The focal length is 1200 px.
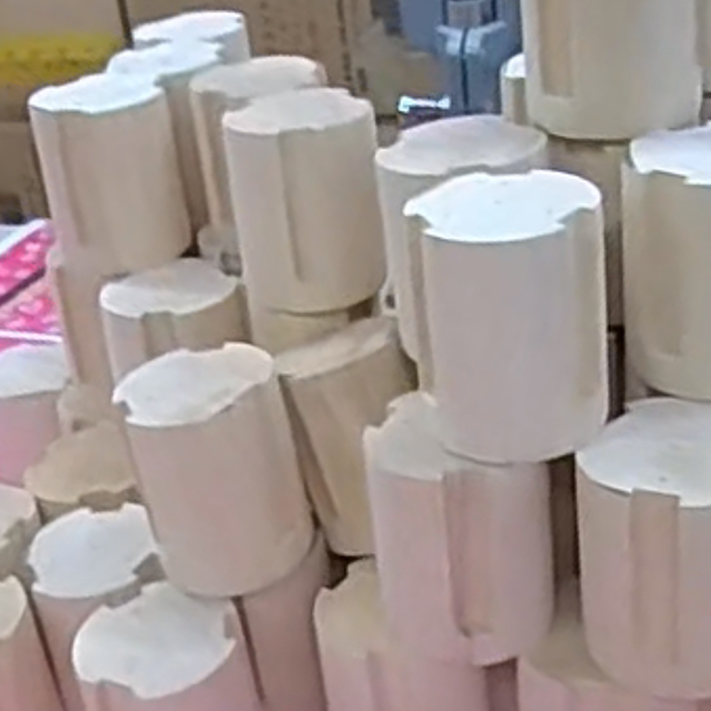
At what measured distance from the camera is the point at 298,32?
6.347 ft

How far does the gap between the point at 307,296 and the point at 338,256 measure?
28 mm

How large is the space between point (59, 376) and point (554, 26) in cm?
41.6

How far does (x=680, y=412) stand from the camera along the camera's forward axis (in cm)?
51.5

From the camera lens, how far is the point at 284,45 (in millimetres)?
1943

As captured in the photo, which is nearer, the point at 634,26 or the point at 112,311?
the point at 634,26

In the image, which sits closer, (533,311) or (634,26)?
(533,311)

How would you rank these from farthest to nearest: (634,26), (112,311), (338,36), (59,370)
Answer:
(338,36) → (59,370) → (112,311) → (634,26)

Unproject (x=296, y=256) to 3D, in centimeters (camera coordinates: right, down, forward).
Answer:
(-3.1, -5.2, 63.1)

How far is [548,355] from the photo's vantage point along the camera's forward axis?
0.476 metres

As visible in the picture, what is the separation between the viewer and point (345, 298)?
0.641 m

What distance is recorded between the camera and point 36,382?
2.582ft

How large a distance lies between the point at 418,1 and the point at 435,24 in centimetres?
2.0

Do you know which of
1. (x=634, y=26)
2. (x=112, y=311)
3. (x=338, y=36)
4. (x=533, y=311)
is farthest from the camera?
(x=338, y=36)

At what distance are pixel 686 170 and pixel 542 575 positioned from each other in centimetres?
18.7

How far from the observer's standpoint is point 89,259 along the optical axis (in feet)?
2.327

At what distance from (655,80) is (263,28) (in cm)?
149.2

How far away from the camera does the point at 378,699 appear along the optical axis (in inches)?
21.73

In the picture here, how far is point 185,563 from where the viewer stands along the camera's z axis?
587 millimetres

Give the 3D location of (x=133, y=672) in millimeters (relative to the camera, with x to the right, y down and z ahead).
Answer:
(-101, 144, 550)

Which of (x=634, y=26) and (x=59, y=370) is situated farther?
(x=59, y=370)

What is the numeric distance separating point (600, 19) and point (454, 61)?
0.291m

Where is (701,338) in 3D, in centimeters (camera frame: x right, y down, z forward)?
(14.7, -0.7, 51.1)
